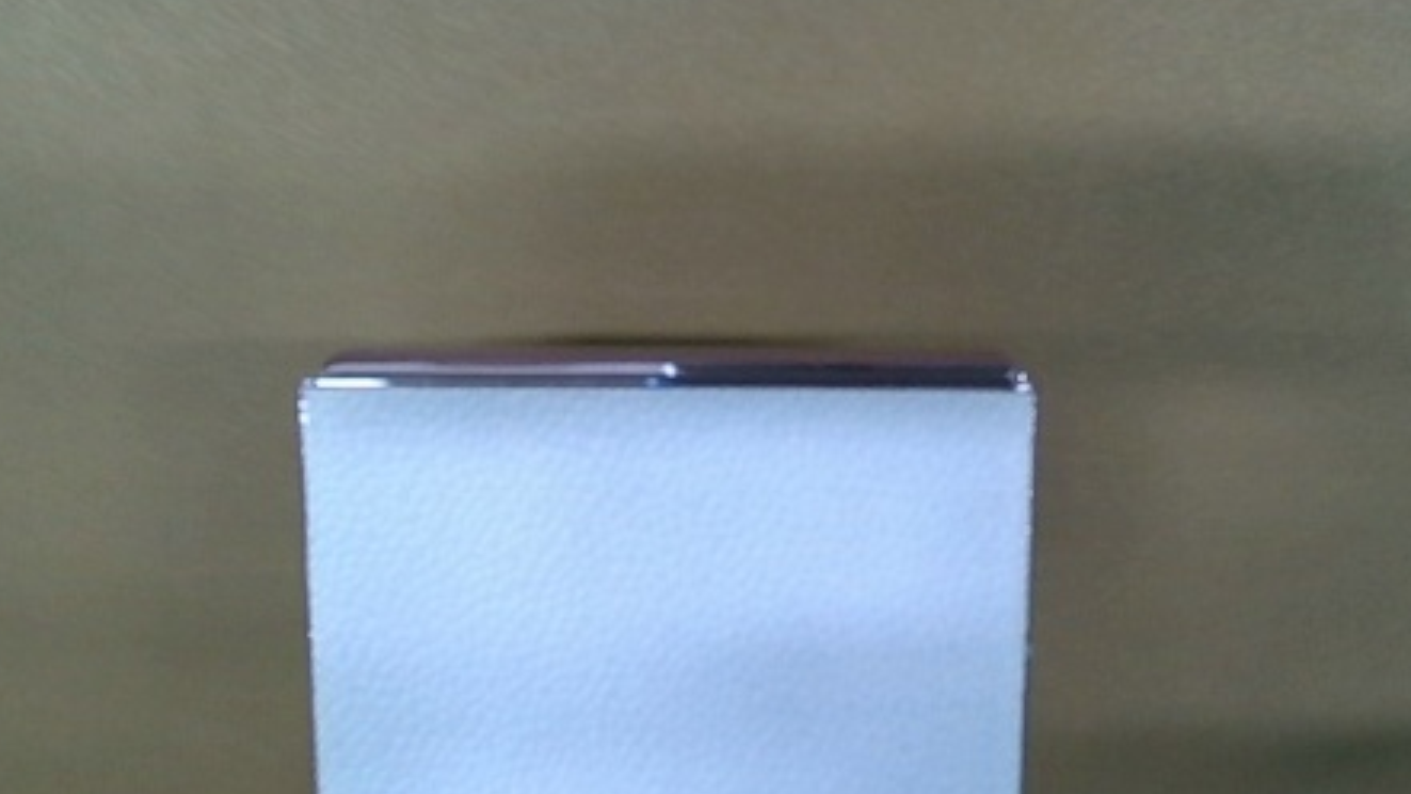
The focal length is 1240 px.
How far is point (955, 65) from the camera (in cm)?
15.2
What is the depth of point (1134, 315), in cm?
16.2
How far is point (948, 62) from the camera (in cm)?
15.2
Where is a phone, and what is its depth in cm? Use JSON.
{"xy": [673, 622], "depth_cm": 12.5}
